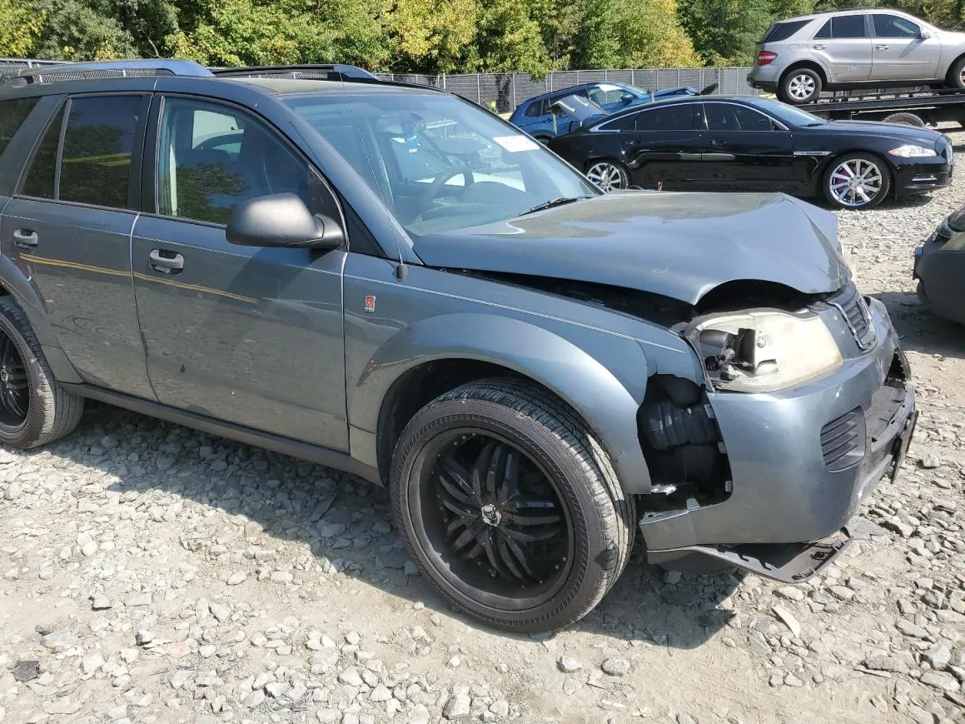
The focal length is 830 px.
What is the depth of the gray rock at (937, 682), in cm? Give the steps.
Edge pixels: (920, 675), (961, 687)
Physical span ≈ 12.8 cm
Apparent span = √((961 − 920)² + (687 − 675)²) = 43 px
Depth = focal length × physical span / apparent span = 830 × 12.8 / 43 = 247.1 cm
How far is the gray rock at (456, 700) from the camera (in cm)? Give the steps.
Edge pixels: (457, 685), (457, 719)
Physical span ≈ 10.4 cm
Apparent span = 719 − 685 = 34 px
Depth = focal length × physical span / apparent span = 830 × 10.4 / 34 = 253.9 cm
